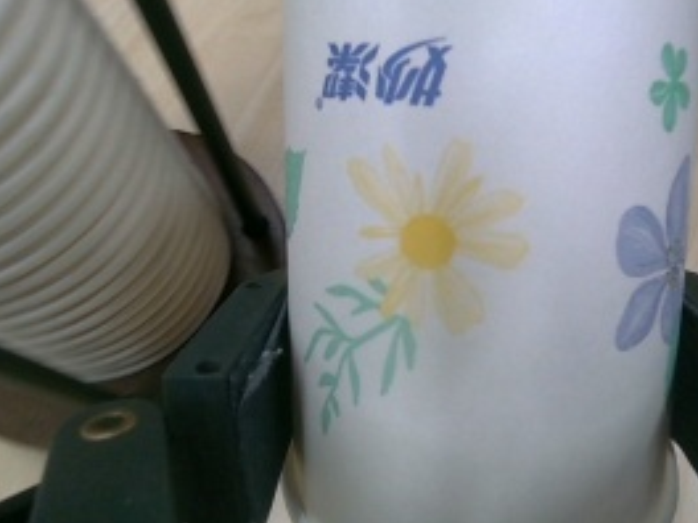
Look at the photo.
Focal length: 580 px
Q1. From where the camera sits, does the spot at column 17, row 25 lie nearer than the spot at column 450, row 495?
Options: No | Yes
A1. No

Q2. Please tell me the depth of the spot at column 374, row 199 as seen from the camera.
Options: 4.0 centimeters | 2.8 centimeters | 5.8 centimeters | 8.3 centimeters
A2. 5.8 centimeters

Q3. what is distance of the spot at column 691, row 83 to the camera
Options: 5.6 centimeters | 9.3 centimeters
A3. 5.6 centimeters

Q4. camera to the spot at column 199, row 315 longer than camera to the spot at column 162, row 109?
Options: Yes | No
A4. No

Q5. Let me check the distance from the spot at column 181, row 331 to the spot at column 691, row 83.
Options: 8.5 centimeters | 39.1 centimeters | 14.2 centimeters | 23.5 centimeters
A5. 14.2 centimeters

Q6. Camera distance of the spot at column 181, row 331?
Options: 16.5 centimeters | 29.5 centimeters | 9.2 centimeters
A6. 16.5 centimeters

